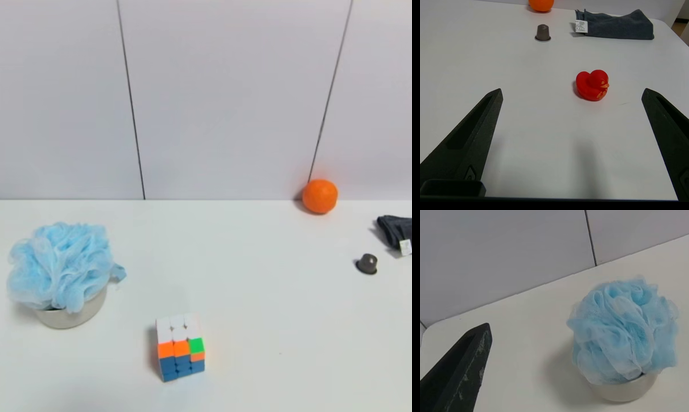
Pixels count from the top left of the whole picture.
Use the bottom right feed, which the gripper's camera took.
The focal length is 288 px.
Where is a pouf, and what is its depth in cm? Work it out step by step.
Pixel: (623, 329)
Edge pixels: (574, 340), (676, 322)
Span in pixels = √((676 - 574)² + (340 - 322)²) = 104 px
Physical span ≈ 11.8 cm
Depth = focal length × physical span / span in pixels = 288 × 11.8 / 104 = 32.7 cm
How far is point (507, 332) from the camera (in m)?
0.549
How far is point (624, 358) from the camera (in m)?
0.302
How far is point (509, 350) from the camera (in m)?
0.514
